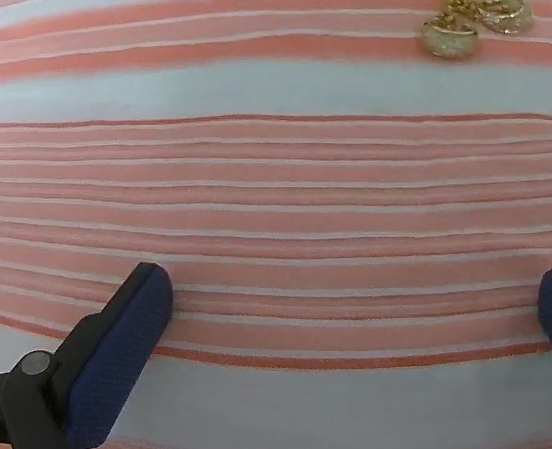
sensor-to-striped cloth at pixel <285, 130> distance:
14.3 cm.
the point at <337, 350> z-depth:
10.7 cm.
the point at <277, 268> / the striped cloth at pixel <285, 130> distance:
4.9 cm.
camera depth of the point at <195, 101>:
15.5 cm.
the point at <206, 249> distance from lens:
12.6 cm.
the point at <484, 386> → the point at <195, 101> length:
13.2 cm.
